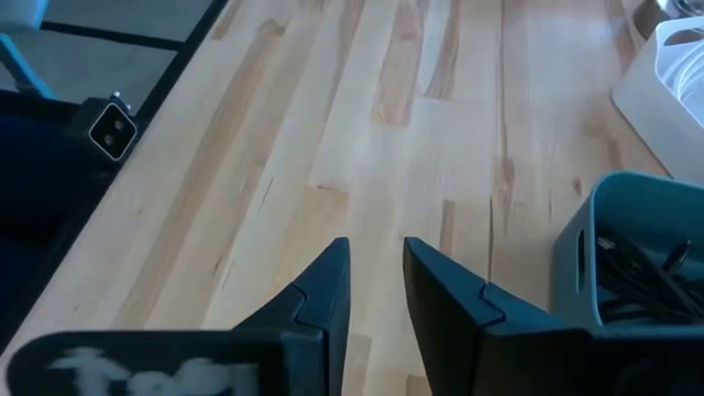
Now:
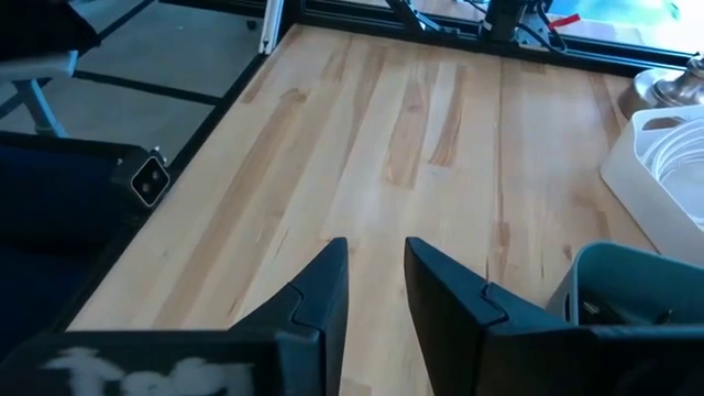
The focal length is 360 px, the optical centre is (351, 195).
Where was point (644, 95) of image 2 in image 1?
[664, 6]
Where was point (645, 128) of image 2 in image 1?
[667, 43]
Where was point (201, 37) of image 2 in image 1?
out of view
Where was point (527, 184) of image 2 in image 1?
[532, 114]
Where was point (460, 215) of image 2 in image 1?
[460, 151]
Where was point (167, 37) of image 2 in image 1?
out of view
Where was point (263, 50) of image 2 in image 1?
out of view
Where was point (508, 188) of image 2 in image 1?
[512, 120]
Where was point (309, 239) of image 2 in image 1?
[296, 186]
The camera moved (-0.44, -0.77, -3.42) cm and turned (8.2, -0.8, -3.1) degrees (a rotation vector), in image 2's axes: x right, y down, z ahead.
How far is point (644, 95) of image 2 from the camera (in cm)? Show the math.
In image 1: (664, 6)
Lens distortion: small
Without the rotation = (664, 6) rotated by (-8.2, 0.8, 3.1) degrees = (662, 82)
Disparity in x = 662 - 644 = 18 px
Pixels from centre = 662 - 351 = 311 px
Depth = (focal length × move right - pixels from centre × move ahead) / disparity = (360 × (-0.44) - 311 × (-3.42)) / 18 = (-158.4 - (-1063.62)) / 18 = 905.22 / 18 = 50.3 cm
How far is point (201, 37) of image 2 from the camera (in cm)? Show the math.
In image 1: out of view, so can't triangulate
Estimated depth ≈ 217.6 cm
